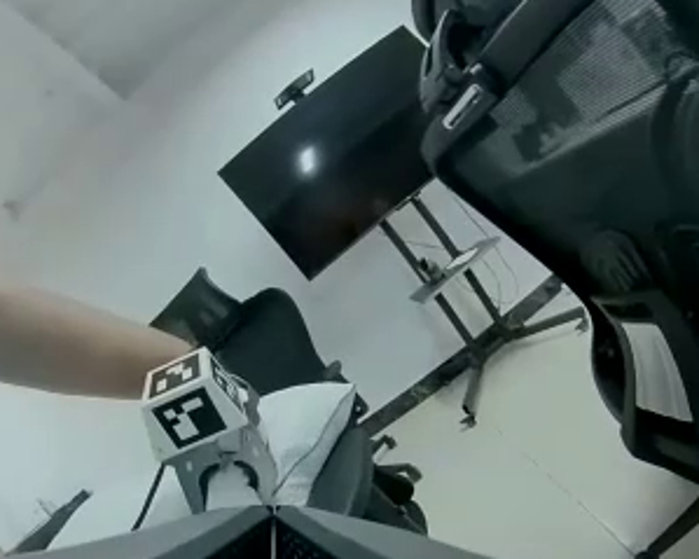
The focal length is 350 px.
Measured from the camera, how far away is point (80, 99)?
5.866 feet

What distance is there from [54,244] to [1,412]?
4.721 ft

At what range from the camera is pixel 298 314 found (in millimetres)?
730

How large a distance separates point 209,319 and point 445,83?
0.658 meters

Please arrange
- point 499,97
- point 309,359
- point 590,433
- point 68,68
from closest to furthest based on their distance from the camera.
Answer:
point 499,97 < point 309,359 < point 590,433 < point 68,68

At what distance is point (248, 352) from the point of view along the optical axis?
0.762 metres

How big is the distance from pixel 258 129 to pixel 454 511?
2124 mm

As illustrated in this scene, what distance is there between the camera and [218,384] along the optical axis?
10.88 inches

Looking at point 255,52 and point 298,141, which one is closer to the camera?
point 298,141

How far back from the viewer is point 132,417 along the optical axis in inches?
74.02

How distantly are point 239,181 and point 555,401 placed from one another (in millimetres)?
1657

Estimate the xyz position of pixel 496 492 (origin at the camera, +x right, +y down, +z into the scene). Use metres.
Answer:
(0.543, 0.711, 1.075)

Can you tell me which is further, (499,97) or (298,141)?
(298,141)

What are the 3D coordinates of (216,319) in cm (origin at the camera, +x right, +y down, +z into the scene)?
(-30.5, 8.6, 76.8)

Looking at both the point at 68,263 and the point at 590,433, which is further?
the point at 68,263

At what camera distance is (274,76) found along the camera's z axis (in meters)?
2.008

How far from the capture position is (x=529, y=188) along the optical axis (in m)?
0.477

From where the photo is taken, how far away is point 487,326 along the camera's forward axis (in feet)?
6.686

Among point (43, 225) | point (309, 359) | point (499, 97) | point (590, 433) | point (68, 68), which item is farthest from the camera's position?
point (43, 225)

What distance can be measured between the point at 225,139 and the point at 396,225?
1.104 metres

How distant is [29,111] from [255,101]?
4.504 feet

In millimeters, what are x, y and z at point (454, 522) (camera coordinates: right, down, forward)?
(401, 822, 1050)

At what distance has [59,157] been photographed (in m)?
1.887
